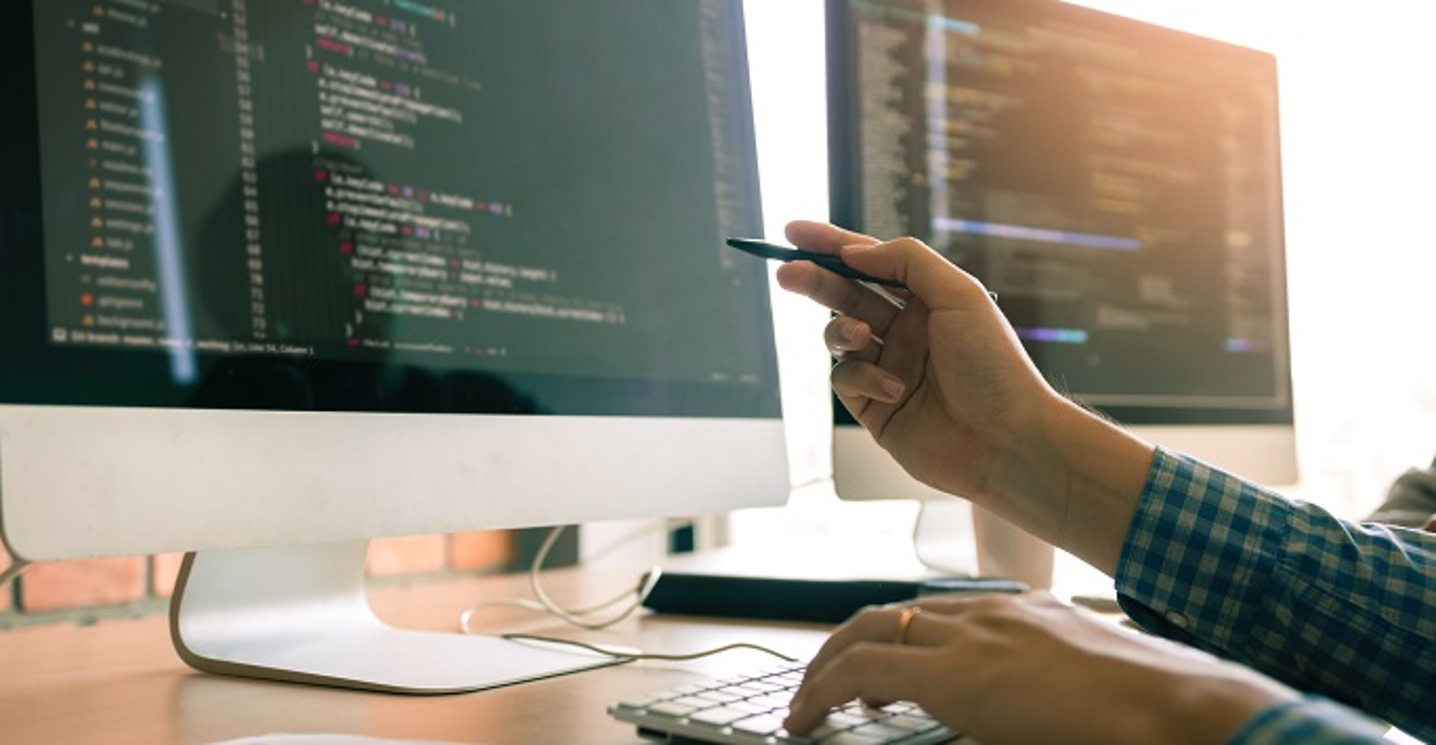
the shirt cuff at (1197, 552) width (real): 3 in
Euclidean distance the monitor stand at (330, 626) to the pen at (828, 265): 12 in
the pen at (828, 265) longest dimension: 5 in
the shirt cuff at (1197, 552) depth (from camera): 36 in
